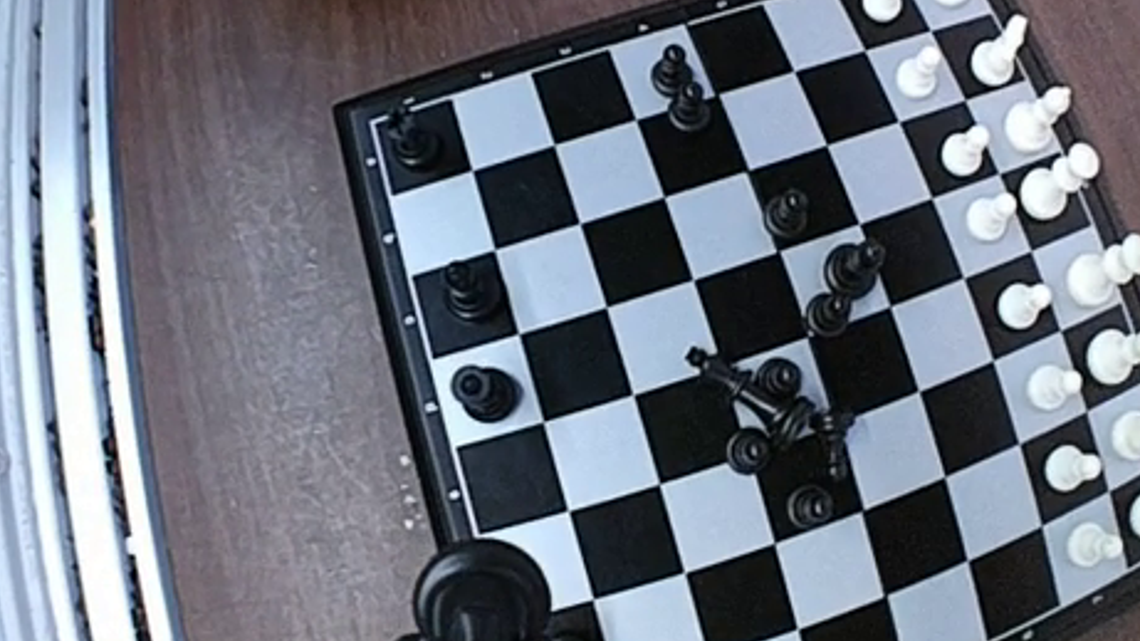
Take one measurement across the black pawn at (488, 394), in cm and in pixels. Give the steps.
True size ≈ 2.2 cm
Opposite edges: (453, 394), (518, 394)
Size in pixels = 518 − 453 = 65 px
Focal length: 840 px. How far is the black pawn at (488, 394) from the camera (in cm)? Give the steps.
Depth = focal length × true size / size in pixels = 840 × 2.2 / 65 = 28.4 cm
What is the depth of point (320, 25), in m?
0.36
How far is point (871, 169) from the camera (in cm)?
28.1
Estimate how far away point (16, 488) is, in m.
0.32
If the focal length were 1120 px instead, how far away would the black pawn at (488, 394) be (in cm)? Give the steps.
Depth = focal length × true size / size in pixels = 1120 × 2.2 / 65 = 37.9 cm
